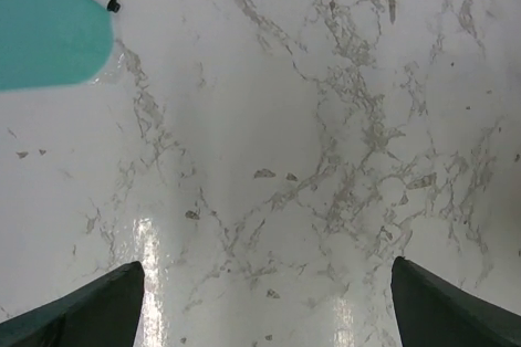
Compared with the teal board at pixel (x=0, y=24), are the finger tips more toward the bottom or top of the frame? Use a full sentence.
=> The finger tips are closer to the bottom edge than the teal board at pixel (x=0, y=24).
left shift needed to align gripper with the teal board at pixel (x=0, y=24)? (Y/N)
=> Y
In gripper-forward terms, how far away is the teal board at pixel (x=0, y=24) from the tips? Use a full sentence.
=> Moving straight along its axis, the tool tip reaches the level of the teal board at pixel (x=0, y=24) after 0.210 metres.
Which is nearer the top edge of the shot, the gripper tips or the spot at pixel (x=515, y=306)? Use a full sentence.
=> The gripper tips are closer to the top edge than the spot at pixel (x=515, y=306).
